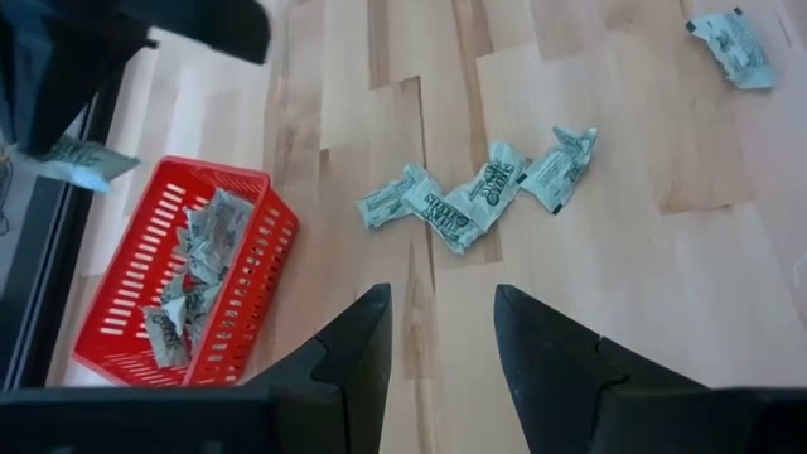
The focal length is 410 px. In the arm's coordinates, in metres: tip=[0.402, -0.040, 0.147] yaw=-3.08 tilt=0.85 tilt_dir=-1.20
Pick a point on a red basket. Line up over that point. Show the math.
Red basket: pixel (114, 347)
Where the gripper would land: (507, 364)
Offset right in the picture ≈ -0.266 m
Offset up in the picture ≈ 0.019 m
Picture right, in the arm's axes = (cos(yaw), sin(yaw)) = (cos(-3.08), sin(-3.08)) = (-0.998, -0.062)
Picture up, in the arm's axes = (-sin(yaw), cos(yaw)) = (0.062, -0.998)
Move = offset right · picture right + offset up · picture up = -0.266 · (-0.998, -0.062) + 0.019 · (0.062, -0.998) = (0.267, -0.002) m
Target = tip + move = (0.402, -0.040) + (0.267, -0.002) = (0.669, -0.042) m
Length of the move = √(0.267² + (-0.002)²) = 0.267 m
Already lined up (within 0.02 m)? 0.267 ≥ 0.02, so no
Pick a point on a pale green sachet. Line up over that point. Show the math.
Pale green sachet: pixel (550, 177)
Where the gripper would land: (507, 364)
Offset right in the picture ≈ 0.038 m
Offset up in the picture ≈ 0.102 m
Picture right, in the arm's axes = (cos(yaw), sin(yaw)) = (cos(-3.08), sin(-3.08)) = (-0.998, -0.062)
Picture up, in the arm's axes = (-sin(yaw), cos(yaw)) = (0.062, -0.998)
Move = offset right · picture right + offset up · picture up = 0.038 · (-0.998, -0.062) + 0.102 · (0.062, -0.998) = (-0.032, -0.104) m
Target = tip + move = (0.402, -0.040) + (-0.032, -0.104) = (0.370, -0.144) m
Length of the move = √((-0.032)² + (-0.104)²) = 0.109 m
Already lined up (within 0.02 m)? 0.109 ≥ 0.02, so no
